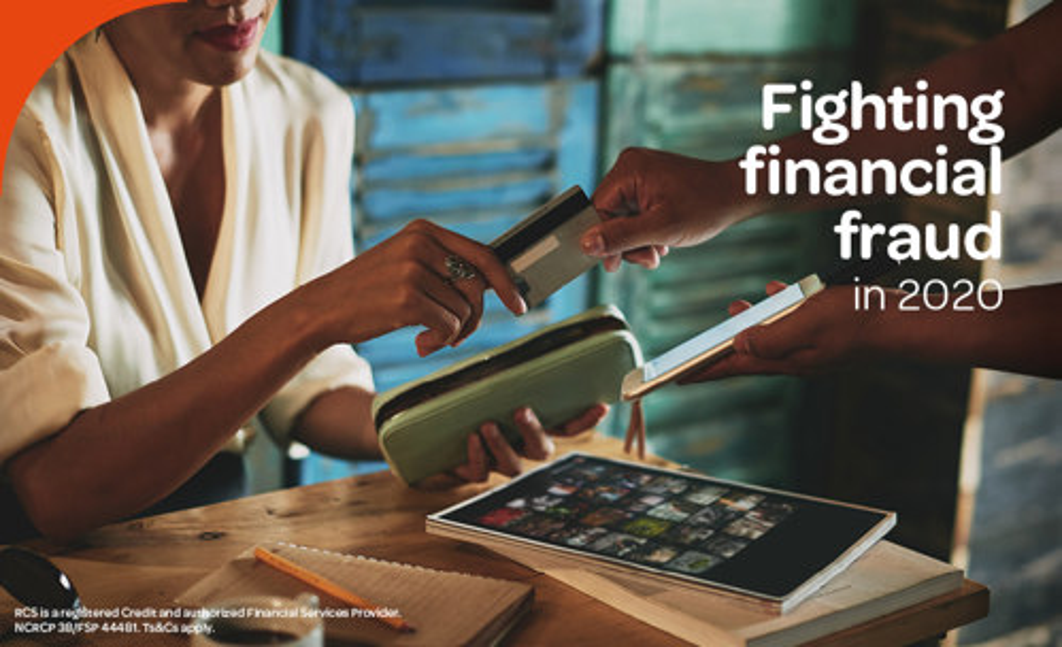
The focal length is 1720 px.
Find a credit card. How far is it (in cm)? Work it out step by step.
Location: (548, 245)
Endpoints: (520, 290), (584, 194)
Span in the image = √((584 - 520)² + (290 - 194)²) = 115 px
Physical span ≈ 7.0 cm
Distance = focal length · physical span / span in the image = 1720 · 7.0 / 115 = 104.7 cm
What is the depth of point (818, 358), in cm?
105.0
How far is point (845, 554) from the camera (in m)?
0.95
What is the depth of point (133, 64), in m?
1.20
